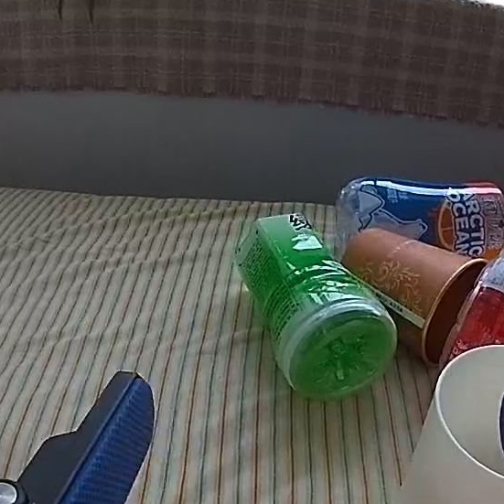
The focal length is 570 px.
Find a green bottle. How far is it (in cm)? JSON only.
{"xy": [314, 308], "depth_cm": 28.5}
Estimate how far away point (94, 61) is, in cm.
51.0
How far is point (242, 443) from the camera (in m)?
0.277
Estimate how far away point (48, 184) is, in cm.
56.7
